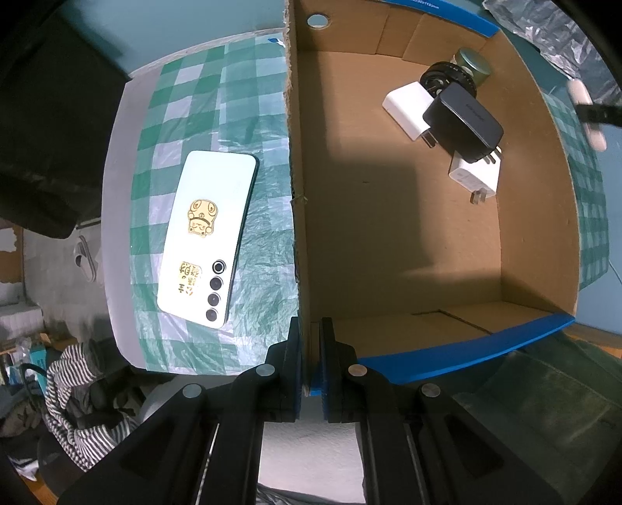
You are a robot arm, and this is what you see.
Question: depth from camera for the spot at 277,225
(a) 44.5 centimeters
(b) 20.3 centimeters
Answer: (b)

Question: Measured from the camera, is the spot at 367,337 farther than the spot at 263,371?
(a) Yes
(b) No
Answer: (a)

Question: what is distance of the spot at 430,198 to the camera
(a) 20.1 centimeters
(b) 2.8 centimeters
(c) 10.4 centimeters
(d) 5.4 centimeters
Answer: (a)

Question: distance camera the spot at 498,298
(a) 20.4 centimeters
(b) 41.1 centimeters
Answer: (a)

Question: Does the spot at 273,370 sit beyond the 4 centimeters mark from the camera?
(a) Yes
(b) No
Answer: (a)

Question: The spot at 263,371 to the spot at 430,198, how far?
(a) 5.7 centimeters
(b) 3.0 centimeters
(c) 10.8 centimeters
(d) 20.7 centimeters
Answer: (d)

Question: Tell me how far into the scene the spot at 114,192 sits, measured from the camera.
(a) 13.9 centimeters
(b) 9.8 centimeters
(c) 19.8 centimeters
Answer: (c)

